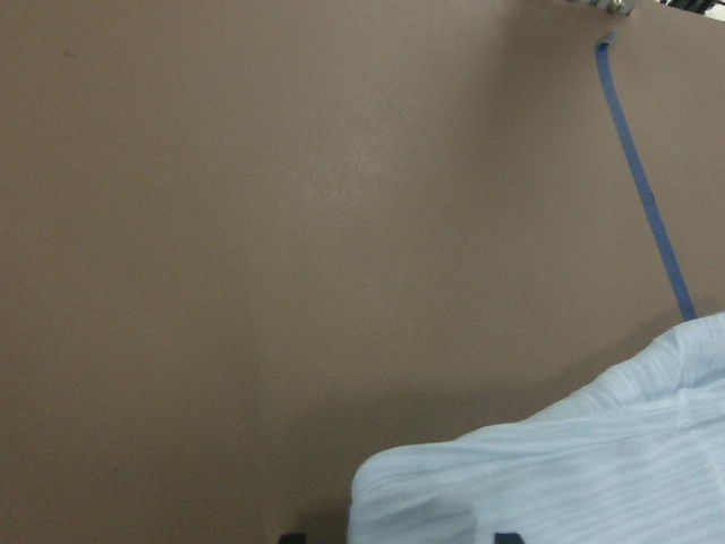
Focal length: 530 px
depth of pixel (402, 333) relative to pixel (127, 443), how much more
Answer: 4.5 centimetres.
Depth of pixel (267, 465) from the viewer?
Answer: 16.8 centimetres.
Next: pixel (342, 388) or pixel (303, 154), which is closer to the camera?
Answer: Pixel (342, 388).
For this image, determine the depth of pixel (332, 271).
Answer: 20.3 centimetres.
